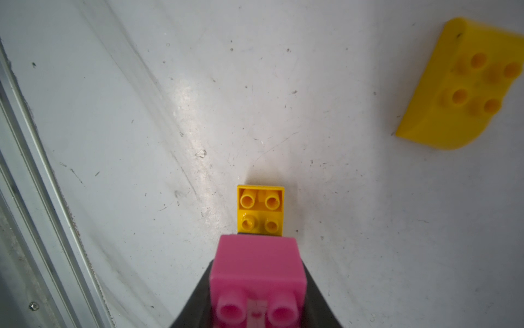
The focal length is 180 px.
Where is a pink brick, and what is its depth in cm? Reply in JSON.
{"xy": [257, 276], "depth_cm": 6.4}
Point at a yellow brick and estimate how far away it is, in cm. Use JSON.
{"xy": [461, 58], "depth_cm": 9.3}
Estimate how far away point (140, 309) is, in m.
0.180
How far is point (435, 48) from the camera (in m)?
0.107
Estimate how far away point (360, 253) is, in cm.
14.3
